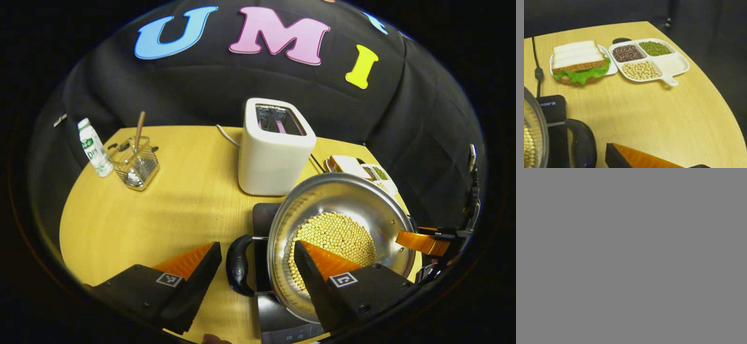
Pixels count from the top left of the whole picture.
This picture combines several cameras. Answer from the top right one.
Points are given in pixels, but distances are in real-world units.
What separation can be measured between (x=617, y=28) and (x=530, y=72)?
286 millimetres

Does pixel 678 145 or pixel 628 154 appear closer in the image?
pixel 628 154

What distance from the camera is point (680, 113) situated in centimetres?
24.7

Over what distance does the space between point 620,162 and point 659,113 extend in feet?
0.467

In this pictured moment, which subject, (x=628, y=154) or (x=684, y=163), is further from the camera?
(x=684, y=163)

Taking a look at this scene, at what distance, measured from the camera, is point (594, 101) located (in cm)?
24.3

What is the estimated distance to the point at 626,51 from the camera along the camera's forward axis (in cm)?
33.8

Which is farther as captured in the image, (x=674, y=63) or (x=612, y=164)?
(x=674, y=63)

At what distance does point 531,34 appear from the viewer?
513 mm

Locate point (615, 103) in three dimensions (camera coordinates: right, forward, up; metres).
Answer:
(-0.031, 0.246, -0.033)

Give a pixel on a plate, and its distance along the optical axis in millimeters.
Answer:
[612, 70], 295 millimeters

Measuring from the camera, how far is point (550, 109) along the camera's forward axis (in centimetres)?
19.0

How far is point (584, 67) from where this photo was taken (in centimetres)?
25.6

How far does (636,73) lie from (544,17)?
45.6 cm

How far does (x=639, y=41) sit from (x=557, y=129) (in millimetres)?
285

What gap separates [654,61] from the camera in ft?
1.032

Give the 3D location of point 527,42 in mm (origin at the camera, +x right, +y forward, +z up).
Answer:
(-299, 377, 145)

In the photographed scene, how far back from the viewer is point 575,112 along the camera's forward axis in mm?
223
